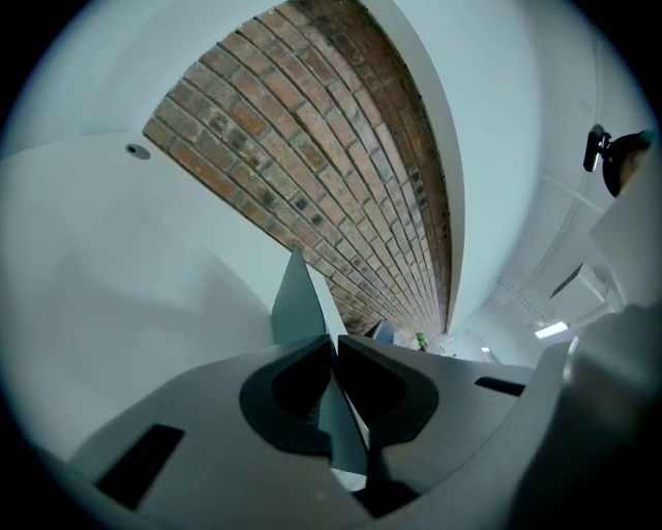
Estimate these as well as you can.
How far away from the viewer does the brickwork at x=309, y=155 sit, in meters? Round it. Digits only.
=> 0.40
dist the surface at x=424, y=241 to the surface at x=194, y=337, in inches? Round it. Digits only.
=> 39
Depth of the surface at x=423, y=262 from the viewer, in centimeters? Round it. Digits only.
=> 95
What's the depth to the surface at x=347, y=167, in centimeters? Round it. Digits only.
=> 45
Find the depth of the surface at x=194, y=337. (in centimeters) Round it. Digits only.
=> 13
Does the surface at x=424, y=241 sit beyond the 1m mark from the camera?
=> no
